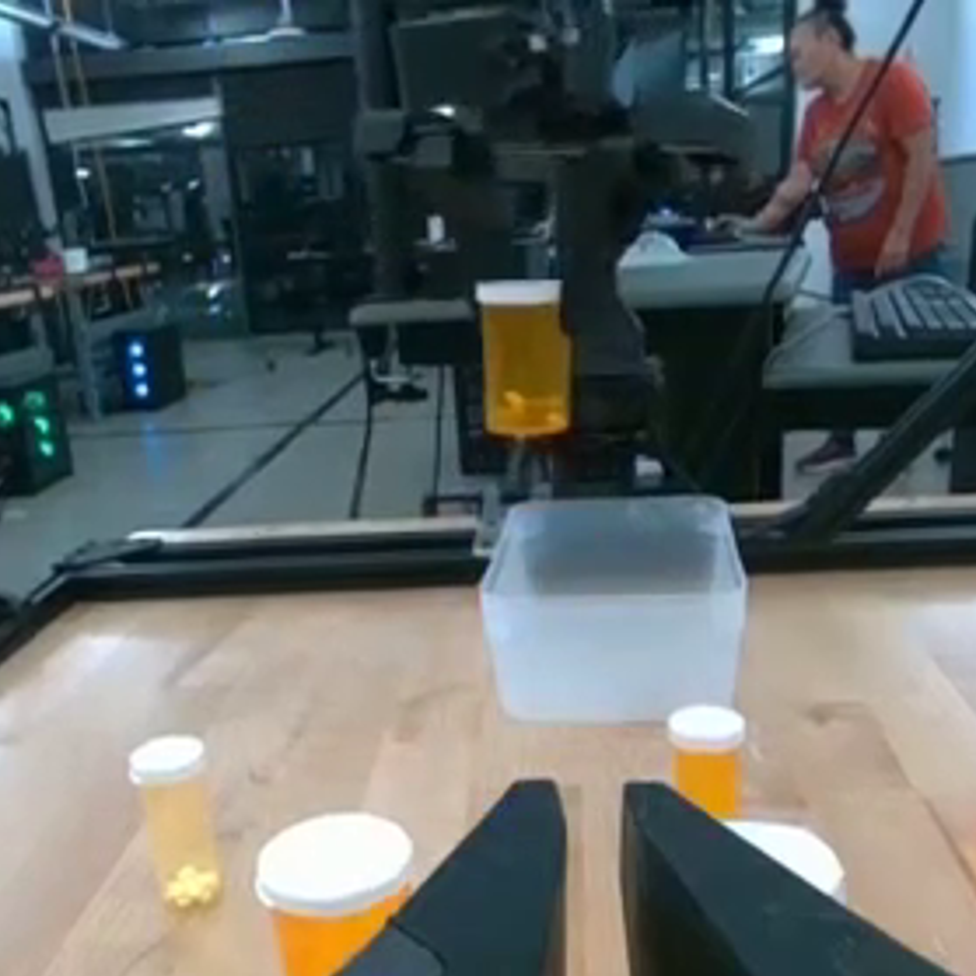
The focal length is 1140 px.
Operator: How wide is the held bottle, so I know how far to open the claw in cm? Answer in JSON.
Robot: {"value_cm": 4.2}
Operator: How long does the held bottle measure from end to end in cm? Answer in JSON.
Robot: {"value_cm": 7.8}
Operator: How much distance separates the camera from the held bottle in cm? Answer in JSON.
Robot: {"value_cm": 53.5}
